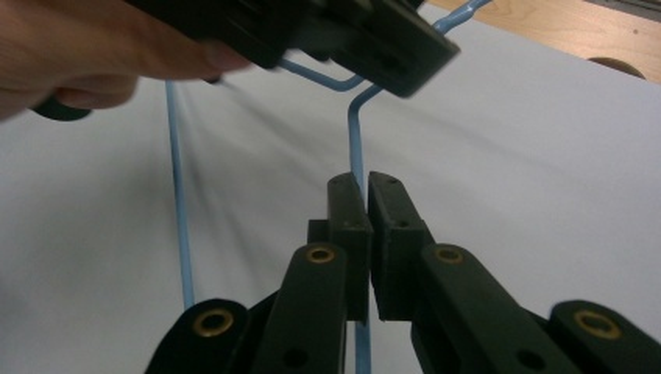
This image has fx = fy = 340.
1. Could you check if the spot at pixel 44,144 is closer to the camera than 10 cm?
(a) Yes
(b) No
b
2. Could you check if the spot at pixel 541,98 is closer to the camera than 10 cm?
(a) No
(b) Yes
a
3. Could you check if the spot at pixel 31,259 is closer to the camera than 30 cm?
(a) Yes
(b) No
a
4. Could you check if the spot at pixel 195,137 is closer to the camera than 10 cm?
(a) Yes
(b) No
b
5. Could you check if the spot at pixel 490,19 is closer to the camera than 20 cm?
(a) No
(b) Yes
a
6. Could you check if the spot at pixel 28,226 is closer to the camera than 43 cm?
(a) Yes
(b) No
a
